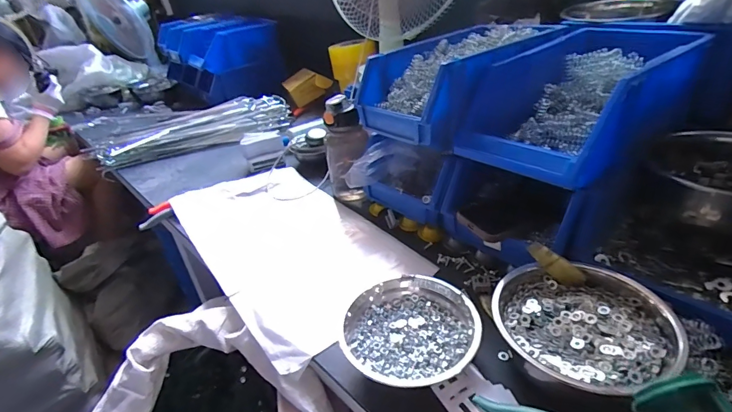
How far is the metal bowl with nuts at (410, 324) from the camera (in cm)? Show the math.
Edges: (340, 331), (482, 331)
Physical size: about 17.9 cm
Apparent size = 482 - 340 = 142 px
Focal length: about 390 px
Depth = focal length * physical size / apparent size = 390 * 17.9 / 142 = 49.2 cm
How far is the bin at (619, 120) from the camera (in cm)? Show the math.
Edges: (453, 151), (712, 36)
Physical size: about 43.2 cm
Apparent size = sqrt((712 - 453)^2 + (151 - 36)^2) = 283 px
Depth = focal length * physical size / apparent size = 390 * 43.2 / 283 = 59.5 cm
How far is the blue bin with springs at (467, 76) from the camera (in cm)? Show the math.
Edges: (357, 94), (570, 30)
Physical size: about 40.5 cm
Apparent size = sqrt((570 - 357)^2 + (94 - 30)^2) = 222 px
Depth = focal length * physical size / apparent size = 390 * 40.5 / 222 = 71.1 cm
